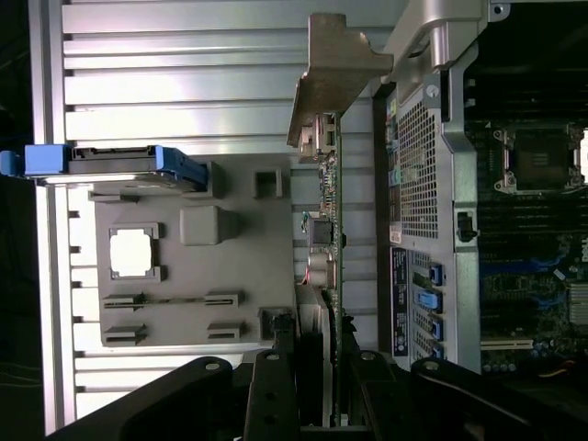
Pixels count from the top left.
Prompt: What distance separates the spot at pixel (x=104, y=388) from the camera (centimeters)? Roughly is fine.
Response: 41 centimeters

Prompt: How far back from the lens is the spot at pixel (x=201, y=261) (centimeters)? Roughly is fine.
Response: 40 centimeters

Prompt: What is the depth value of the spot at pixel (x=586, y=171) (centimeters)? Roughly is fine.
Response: 38 centimeters

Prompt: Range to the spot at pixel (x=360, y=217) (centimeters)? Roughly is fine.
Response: 41 centimeters

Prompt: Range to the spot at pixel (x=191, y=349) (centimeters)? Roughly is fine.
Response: 41 centimeters

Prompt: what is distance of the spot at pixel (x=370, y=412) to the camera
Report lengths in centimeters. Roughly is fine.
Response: 8 centimeters

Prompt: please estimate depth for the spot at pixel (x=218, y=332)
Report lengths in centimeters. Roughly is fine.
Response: 38 centimeters

